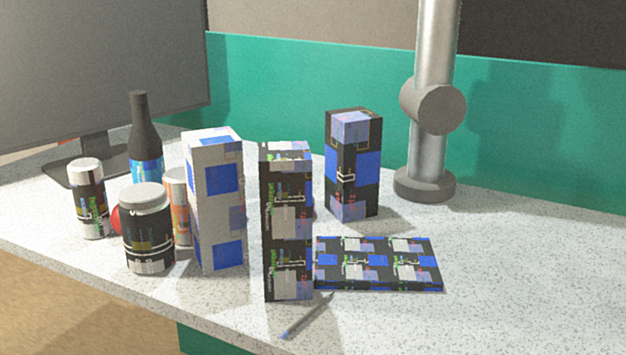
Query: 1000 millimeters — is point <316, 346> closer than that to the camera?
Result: yes
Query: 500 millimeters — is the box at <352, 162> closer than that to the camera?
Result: no
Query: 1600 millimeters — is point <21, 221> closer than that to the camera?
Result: yes
